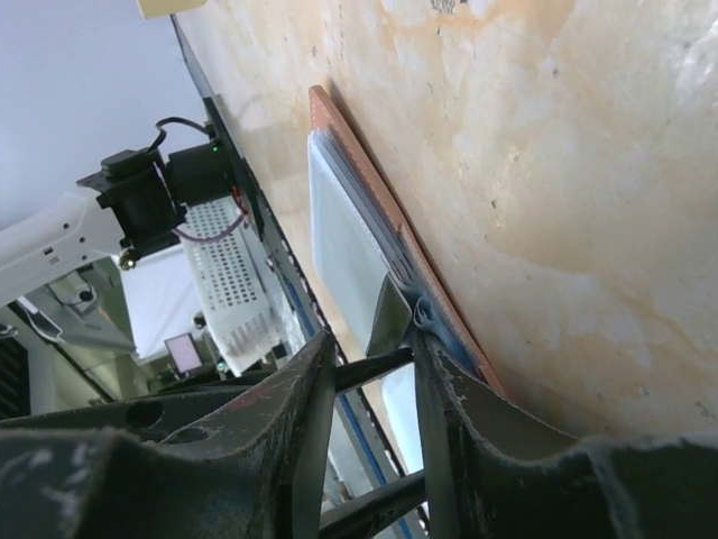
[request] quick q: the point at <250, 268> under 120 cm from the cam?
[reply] Yes
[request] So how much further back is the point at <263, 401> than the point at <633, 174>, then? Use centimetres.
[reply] 3.2 cm
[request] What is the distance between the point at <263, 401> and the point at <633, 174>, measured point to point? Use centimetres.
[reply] 7.1 cm
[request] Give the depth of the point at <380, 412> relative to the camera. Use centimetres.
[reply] 29.1 cm
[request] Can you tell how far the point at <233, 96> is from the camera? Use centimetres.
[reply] 39.4 cm
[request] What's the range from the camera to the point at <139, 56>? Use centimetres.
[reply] 74.1 cm
